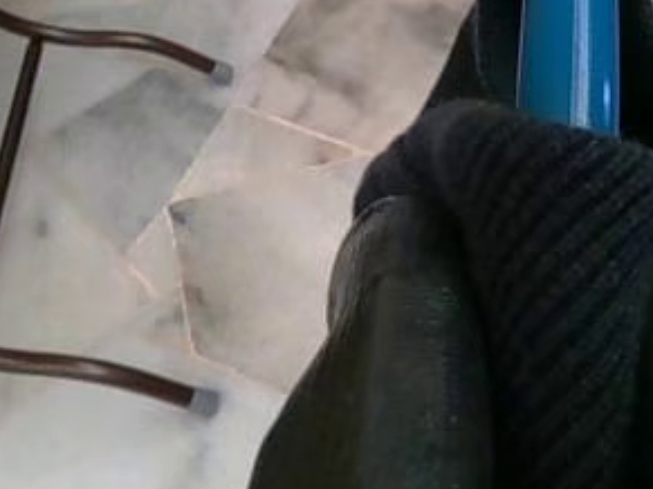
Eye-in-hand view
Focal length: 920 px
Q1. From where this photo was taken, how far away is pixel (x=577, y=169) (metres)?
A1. It's roughly 0.064 metres from the lens.

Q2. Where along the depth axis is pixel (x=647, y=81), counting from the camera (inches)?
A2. I'd estimate 4.4 inches.

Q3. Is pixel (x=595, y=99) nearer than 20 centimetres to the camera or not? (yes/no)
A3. yes

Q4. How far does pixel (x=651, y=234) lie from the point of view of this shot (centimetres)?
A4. I'd estimate 6.3 centimetres.

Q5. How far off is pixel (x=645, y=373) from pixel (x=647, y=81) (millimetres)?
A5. approx 64 millimetres

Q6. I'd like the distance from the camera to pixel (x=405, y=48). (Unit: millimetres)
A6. About 1130 millimetres from the camera.

